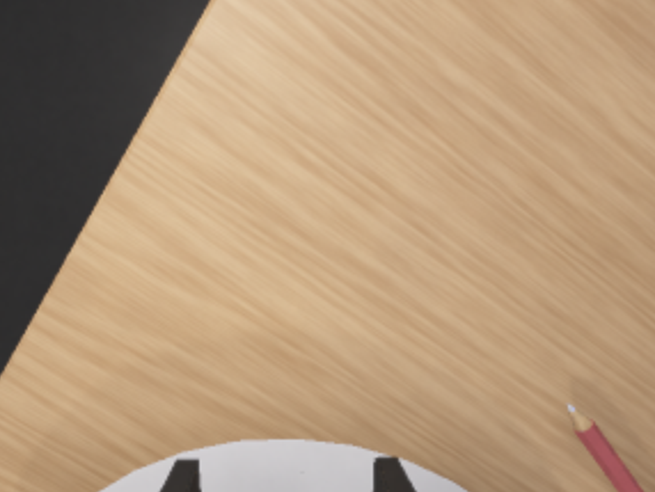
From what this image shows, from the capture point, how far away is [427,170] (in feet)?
0.638

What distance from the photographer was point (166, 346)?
0.645 feet

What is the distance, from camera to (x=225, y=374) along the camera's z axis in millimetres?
200

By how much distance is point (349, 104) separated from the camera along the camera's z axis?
7.46 inches

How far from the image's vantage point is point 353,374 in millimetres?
203

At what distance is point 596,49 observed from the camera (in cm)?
19.3

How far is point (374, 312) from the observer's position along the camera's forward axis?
0.200 m

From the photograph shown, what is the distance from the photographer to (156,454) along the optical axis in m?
0.203

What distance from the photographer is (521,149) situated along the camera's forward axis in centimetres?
19.6
